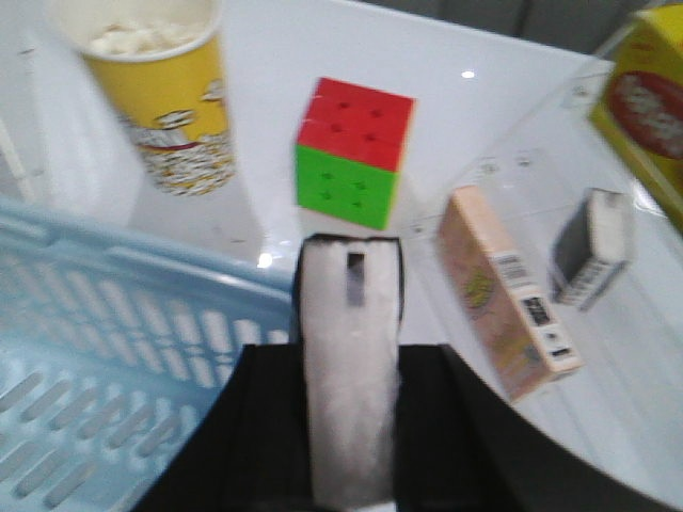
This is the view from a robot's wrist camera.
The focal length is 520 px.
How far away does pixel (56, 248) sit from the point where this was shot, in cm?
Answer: 27.1 cm or so.
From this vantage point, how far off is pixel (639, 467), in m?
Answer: 0.405 m, roughly.
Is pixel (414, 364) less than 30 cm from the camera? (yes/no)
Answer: yes
